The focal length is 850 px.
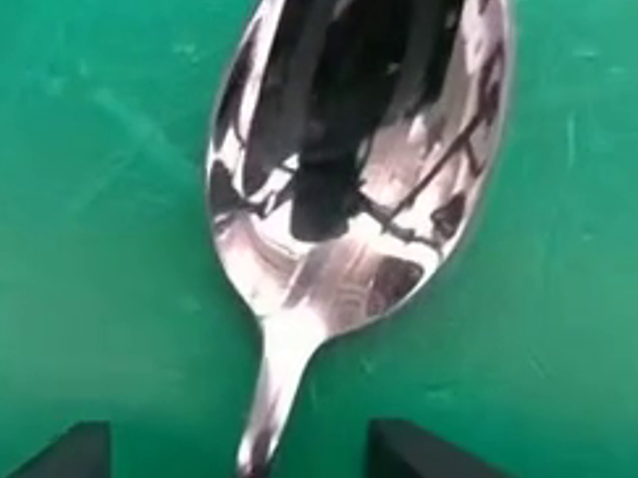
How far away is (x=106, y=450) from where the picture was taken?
9.4 centimetres

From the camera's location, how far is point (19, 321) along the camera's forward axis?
121 mm

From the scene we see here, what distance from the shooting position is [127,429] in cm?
11.8

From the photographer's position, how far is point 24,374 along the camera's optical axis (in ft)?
0.393

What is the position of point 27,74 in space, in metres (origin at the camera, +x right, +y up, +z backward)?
(-0.045, 0.025, -0.129)

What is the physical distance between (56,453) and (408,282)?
0.049m

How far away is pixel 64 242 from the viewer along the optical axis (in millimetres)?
124

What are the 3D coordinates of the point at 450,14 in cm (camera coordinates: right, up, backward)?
(1.5, 2.7, -11.0)

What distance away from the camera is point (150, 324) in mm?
122

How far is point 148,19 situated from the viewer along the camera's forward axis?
0.131m

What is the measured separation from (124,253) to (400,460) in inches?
2.04

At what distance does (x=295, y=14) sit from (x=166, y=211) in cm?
3.4

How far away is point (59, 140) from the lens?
0.127m

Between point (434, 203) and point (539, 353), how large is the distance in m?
0.028

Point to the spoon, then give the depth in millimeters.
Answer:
(355,90), 112 millimeters
